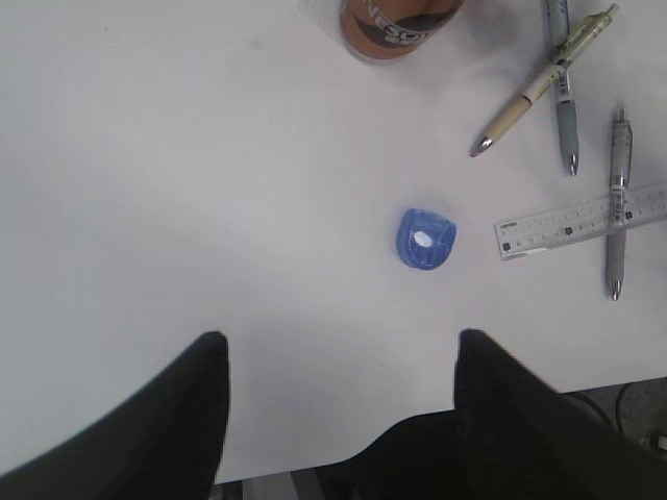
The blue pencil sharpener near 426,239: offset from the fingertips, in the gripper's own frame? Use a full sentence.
Using the gripper's own axes, the move from the fingertips to the blue pencil sharpener near 426,239 is 0.059 m to the right, 0.057 m down and 0.225 m forward.
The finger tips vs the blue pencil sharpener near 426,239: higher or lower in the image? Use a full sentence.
The finger tips are lower in the image.
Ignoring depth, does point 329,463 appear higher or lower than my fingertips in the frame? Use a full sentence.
Point 329,463 is lower in the frame.
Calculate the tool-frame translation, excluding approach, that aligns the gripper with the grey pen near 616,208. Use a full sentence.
To line the gripper up with the grey pen near 616,208 in its own frame, it should move 0.213 m to the right and 0.053 m down.
